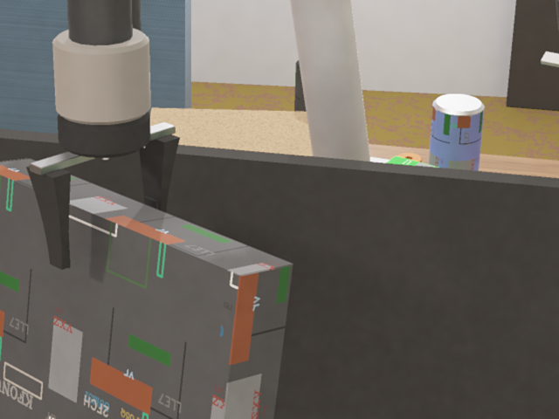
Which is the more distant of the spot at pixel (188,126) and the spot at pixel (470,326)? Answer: The spot at pixel (188,126) lies farther out.
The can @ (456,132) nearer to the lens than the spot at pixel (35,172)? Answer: no
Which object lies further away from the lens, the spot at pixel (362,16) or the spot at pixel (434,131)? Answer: The spot at pixel (362,16) sits farther back.
